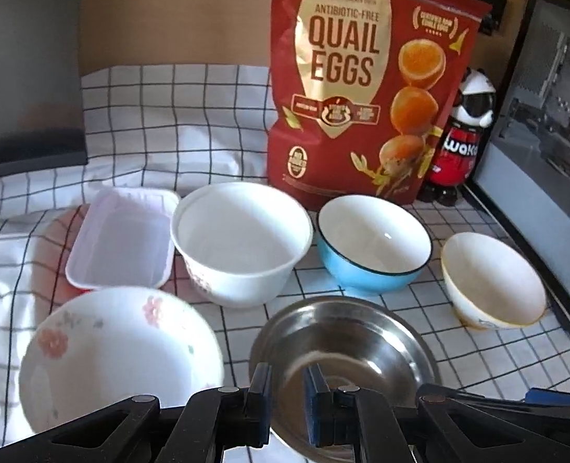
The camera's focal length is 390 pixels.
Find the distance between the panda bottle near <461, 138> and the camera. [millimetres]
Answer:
Approximately 548 mm.
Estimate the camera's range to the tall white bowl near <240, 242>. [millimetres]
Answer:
Its depth is about 461 mm.
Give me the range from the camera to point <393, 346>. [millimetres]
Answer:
It's roughly 342 mm from the lens.
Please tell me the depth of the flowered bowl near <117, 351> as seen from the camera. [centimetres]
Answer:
33.5 cm.
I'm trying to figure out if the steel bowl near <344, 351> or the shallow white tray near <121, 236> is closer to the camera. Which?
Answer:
The steel bowl is nearer the lens.
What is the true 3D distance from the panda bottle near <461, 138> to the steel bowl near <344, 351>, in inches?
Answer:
Somewhere around 15.2 in.
